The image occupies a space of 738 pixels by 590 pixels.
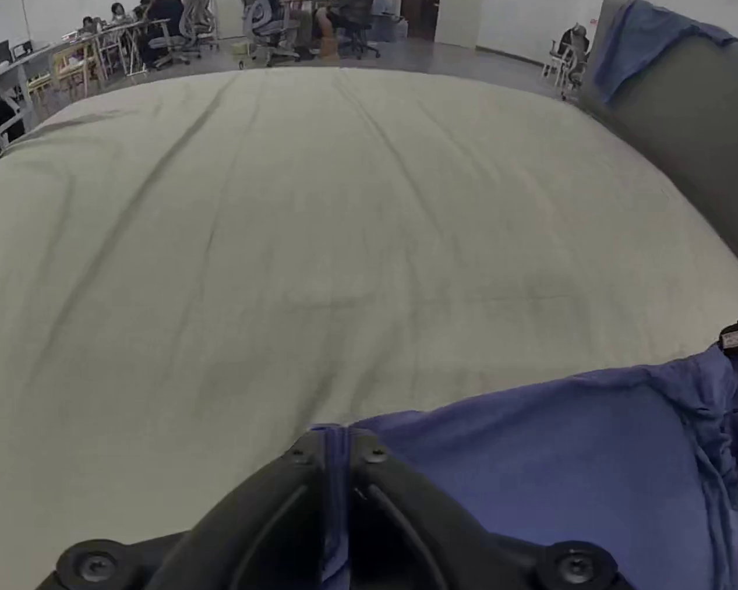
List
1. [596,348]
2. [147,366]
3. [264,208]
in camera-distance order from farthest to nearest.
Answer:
[264,208]
[596,348]
[147,366]

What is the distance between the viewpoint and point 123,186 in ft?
1.234

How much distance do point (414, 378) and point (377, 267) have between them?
0.119 meters

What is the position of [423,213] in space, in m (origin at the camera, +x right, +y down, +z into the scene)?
(0.066, -0.097, 0.388)

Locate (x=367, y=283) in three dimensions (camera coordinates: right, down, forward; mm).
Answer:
(-2, -11, 308)

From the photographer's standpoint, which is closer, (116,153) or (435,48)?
(116,153)

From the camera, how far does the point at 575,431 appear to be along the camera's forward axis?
18.5 centimetres

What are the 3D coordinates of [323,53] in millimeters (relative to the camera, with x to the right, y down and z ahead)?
(-446, -2756, 3104)

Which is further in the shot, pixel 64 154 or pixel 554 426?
pixel 64 154

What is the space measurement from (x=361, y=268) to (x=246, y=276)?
11.0 centimetres

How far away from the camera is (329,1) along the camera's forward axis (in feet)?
8.977

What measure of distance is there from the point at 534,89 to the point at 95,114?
5077mm

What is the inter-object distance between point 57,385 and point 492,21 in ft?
26.224

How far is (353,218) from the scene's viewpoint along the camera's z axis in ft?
1.209

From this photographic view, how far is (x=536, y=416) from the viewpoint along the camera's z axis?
18.9cm

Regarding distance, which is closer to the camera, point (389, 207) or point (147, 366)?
point (147, 366)

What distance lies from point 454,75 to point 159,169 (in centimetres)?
408.4

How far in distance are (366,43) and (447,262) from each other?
443.6 centimetres

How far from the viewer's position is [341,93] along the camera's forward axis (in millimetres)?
680

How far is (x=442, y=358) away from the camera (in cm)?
26.6

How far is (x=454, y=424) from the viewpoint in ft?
0.594

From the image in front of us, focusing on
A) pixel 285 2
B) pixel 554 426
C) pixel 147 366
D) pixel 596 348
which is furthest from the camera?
pixel 285 2

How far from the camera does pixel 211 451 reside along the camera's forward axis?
194mm
